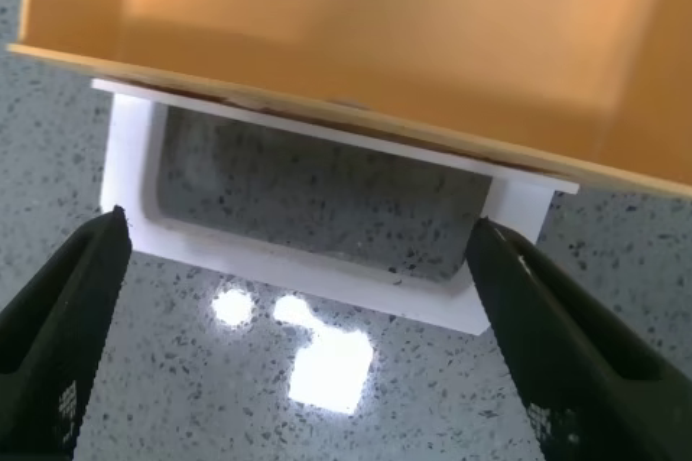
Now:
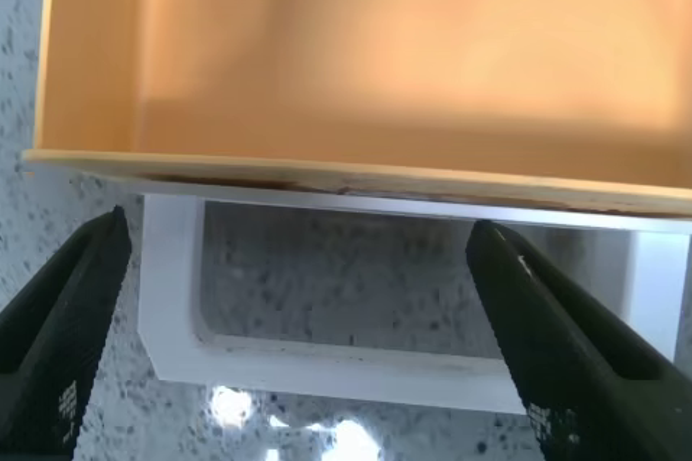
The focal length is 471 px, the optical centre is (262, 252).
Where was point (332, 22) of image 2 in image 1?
out of view
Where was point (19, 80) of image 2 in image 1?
out of view
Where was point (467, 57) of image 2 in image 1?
out of view
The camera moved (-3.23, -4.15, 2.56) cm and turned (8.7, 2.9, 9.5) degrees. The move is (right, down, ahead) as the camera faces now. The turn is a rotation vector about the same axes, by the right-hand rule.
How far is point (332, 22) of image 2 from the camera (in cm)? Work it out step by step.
Match in image 1: out of view, so can't triangulate
Depth by eye ≈ 15.8 cm
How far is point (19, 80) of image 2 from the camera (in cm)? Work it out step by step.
Match in image 1: out of view, so can't triangulate
Depth by eye ≈ 17.2 cm
